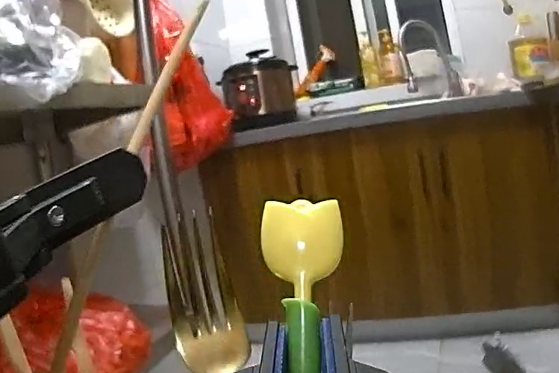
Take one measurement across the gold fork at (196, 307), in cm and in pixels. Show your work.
Physical span ≈ 2.5 cm
Edge pixels: (170, 315), (235, 296)
Apparent span = √((235 − 170)² + (315 − 296)²) = 68 px
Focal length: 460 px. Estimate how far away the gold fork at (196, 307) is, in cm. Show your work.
Distance = focal length × physical span ÷ apparent span = 460 × 2.5 ÷ 68 = 16.9 cm
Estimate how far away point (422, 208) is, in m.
1.392
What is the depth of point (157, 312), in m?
0.849
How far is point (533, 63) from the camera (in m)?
1.495
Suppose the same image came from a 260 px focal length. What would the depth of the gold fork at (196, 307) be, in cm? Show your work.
Distance = focal length × physical span ÷ apparent span = 260 × 2.5 ÷ 68 = 9.6 cm
